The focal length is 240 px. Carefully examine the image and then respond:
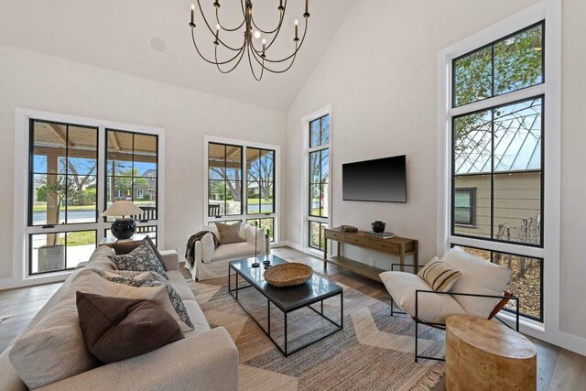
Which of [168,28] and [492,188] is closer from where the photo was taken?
[492,188]

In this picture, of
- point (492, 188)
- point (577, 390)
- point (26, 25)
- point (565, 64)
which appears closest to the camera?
point (577, 390)

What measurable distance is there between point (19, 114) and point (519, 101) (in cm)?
600

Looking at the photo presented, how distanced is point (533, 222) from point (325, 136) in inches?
131

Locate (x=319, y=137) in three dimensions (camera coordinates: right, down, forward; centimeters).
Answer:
(55, -121, 494)

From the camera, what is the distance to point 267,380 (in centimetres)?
168

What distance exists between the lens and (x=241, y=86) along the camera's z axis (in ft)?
15.4

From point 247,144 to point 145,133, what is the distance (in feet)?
6.24

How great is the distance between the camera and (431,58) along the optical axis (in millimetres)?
2955

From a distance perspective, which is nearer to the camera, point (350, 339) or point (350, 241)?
point (350, 339)

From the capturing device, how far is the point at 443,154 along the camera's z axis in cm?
283

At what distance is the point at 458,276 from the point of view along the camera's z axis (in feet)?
6.65

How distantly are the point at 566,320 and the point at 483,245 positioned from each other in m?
0.80

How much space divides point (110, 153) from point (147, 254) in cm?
270

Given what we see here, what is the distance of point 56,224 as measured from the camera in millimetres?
3496

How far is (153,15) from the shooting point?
332 centimetres

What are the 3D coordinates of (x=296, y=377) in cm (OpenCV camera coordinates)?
(2, 132, 170)

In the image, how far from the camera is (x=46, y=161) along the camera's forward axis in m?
3.45

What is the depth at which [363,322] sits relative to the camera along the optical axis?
2.40 meters

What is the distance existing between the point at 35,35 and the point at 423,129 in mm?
5282

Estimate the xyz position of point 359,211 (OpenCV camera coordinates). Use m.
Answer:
(1.10, 0.26, 3.91)

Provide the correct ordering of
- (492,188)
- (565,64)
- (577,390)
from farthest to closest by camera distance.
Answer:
(492,188), (565,64), (577,390)

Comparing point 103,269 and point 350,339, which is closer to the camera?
point 103,269
